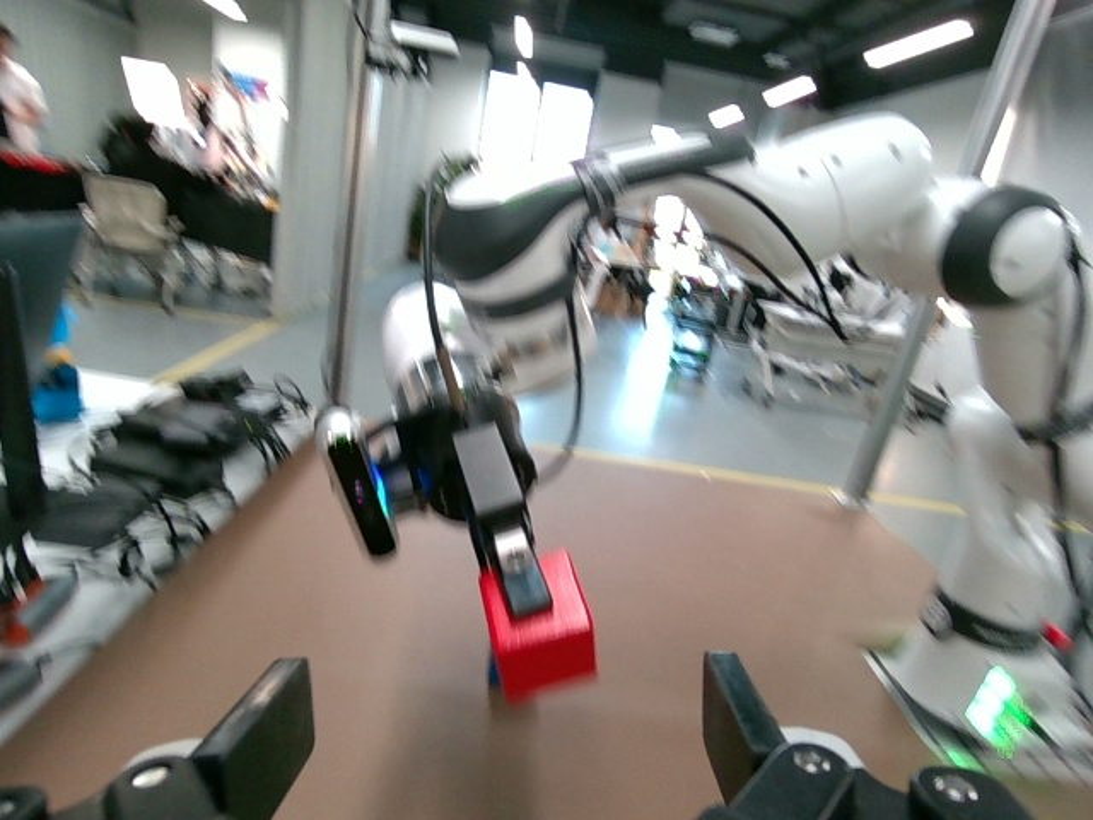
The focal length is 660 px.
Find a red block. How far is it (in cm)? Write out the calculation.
Pixel: (543, 650)
Opposite edges: (490, 638), (589, 611)
Span in the image = sqrt((589 - 490)**2 + (638 - 611)**2) = 103 px
Physical span ~ 6.7 cm
Distance from the camera = focal length * physical span / span in the image = 660 * 6.7 / 103 = 42.9 cm
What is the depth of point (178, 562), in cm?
87.4
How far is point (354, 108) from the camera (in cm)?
130.8
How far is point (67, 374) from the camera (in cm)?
134.6
